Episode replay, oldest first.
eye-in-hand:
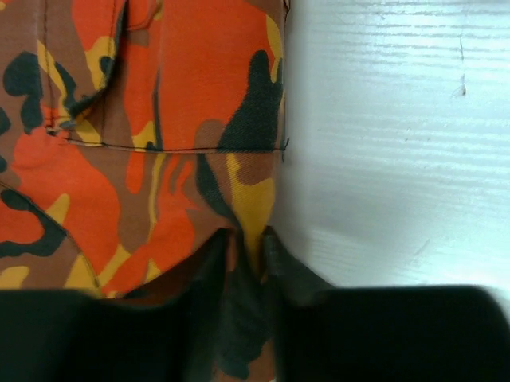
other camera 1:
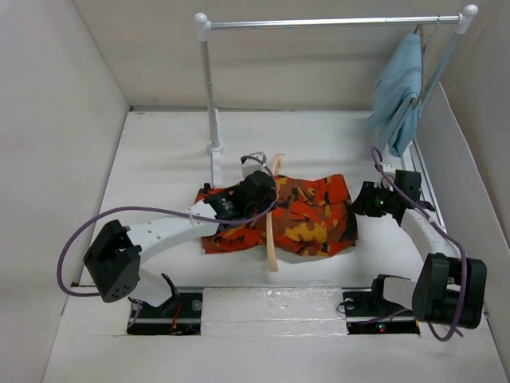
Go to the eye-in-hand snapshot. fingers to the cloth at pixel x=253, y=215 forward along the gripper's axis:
6 mm
